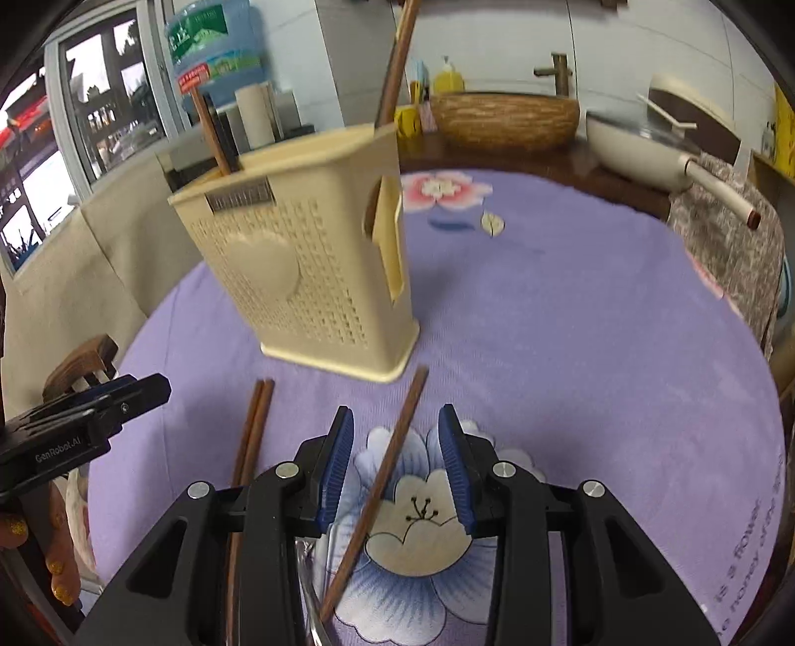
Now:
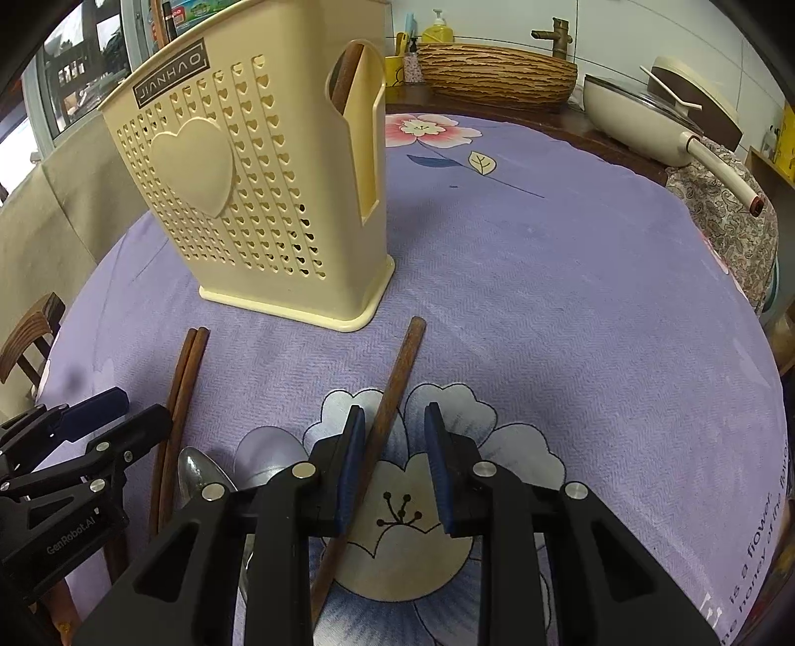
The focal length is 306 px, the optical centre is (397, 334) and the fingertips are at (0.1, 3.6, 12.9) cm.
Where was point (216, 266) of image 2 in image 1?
[279, 332]
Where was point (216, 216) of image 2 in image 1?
[283, 298]
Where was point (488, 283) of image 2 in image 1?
[492, 338]
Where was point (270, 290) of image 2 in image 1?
[324, 352]
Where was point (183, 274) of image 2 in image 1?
[243, 330]
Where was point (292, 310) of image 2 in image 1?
[341, 367]
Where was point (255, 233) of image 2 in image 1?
[314, 312]
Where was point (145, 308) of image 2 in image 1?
[209, 358]
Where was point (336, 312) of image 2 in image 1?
[376, 368]
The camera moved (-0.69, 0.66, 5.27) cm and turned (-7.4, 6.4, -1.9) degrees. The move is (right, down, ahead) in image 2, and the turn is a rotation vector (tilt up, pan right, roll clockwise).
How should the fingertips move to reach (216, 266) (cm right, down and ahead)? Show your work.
In image 1: (279, 332)
Lens distortion: too large to triangulate
Depth by eye ~ 15.1 cm
Right of the camera ~ -10.4 cm
Down from the camera ~ -4.0 cm
From the fingertips = (right, down, depth) - fingertips = (-10.4, -4.0, 15.1) - (0.1, 3.6, 12.9) = (-10.5, -7.6, 2.2) cm
Would the fingertips close on that exact spot? no
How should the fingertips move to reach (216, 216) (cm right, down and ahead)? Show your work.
In image 1: (283, 298)
Lens distortion: too large to triangulate
Depth by eye ~ 11.4 cm
Right of the camera ~ -8.2 cm
Down from the camera ~ -5.4 cm
From the fingertips = (right, down, depth) - fingertips = (-8.2, -5.4, 11.4) - (0.1, 3.6, 12.9) = (-8.3, -9.0, -1.5) cm
Would the fingertips close on that exact spot? no
